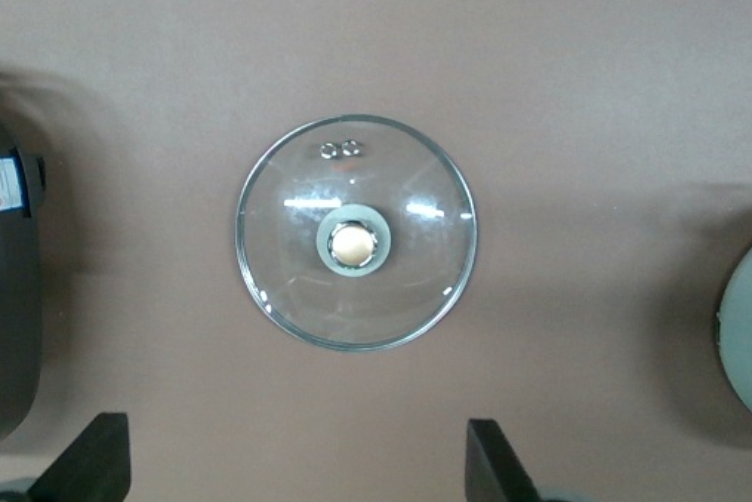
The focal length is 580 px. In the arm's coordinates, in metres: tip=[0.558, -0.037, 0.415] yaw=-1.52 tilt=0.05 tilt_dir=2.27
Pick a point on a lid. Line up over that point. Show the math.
Lid: pixel (357, 233)
Where the gripper would land: (340, 253)
Error right in the picture: about 0.016 m
Error up in the picture: about 0.019 m
Picture right, in the arm's axes = (cos(yaw), sin(yaw)) = (cos(-1.52), sin(-1.52)) = (0.051, -0.999)
Picture up, in the arm's axes = (-sin(yaw), cos(yaw)) = (0.999, 0.051)
Move = error right * picture right + error up * picture up = 0.016 * (0.051, -0.999) + 0.019 * (0.999, 0.051) = (0.020, -0.015) m
Goal = tip + move = (0.558, -0.037) + (0.020, -0.015) = (0.578, -0.052) m
Length of the move = sqrt(0.020^2 + (-0.015)^2) = 0.025 m
Lined up before the move (within 0.02 m)? 0.025 >= 0.02, so no
